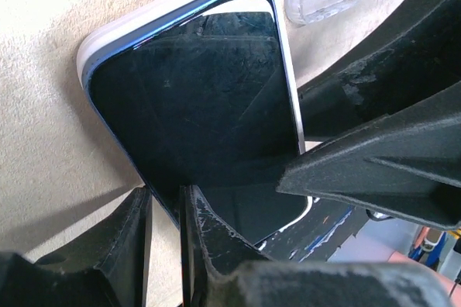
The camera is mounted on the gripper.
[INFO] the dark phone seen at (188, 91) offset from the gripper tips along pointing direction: 1.2 cm.
